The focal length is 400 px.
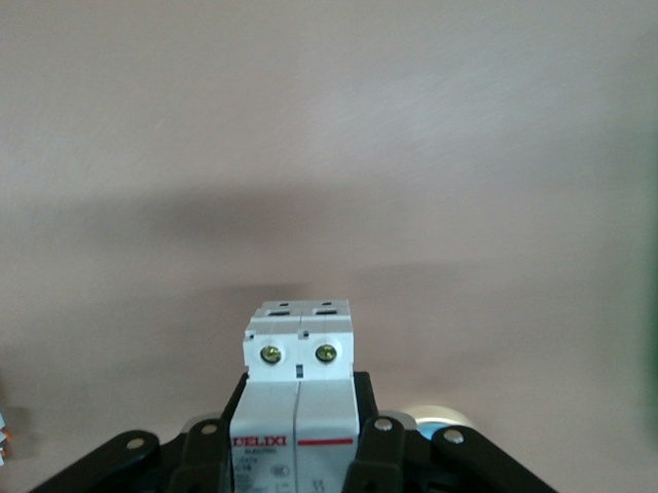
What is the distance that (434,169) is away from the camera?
0.707ft

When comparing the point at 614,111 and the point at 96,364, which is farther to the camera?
the point at 96,364

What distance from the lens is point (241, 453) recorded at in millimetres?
111

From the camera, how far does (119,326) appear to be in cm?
23.3

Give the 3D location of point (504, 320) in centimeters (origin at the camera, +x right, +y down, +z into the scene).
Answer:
(10.2, 4.3, 23.4)

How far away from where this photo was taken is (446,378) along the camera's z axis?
0.794ft

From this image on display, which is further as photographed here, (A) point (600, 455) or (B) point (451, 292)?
(A) point (600, 455)

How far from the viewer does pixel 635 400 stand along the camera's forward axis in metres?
0.246

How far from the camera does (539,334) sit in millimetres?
236

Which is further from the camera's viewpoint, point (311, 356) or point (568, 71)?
point (568, 71)

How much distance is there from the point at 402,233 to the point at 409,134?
5.4 centimetres

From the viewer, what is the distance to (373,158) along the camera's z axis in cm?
21.4

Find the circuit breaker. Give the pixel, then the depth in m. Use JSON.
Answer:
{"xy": [298, 395], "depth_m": 0.123}

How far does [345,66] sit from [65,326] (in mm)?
218

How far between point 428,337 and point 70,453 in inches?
9.36

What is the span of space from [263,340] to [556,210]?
0.594 ft

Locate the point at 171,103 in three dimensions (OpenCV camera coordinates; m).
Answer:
(-0.084, -0.076, 0.207)

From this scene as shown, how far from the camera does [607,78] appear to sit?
20.6 centimetres
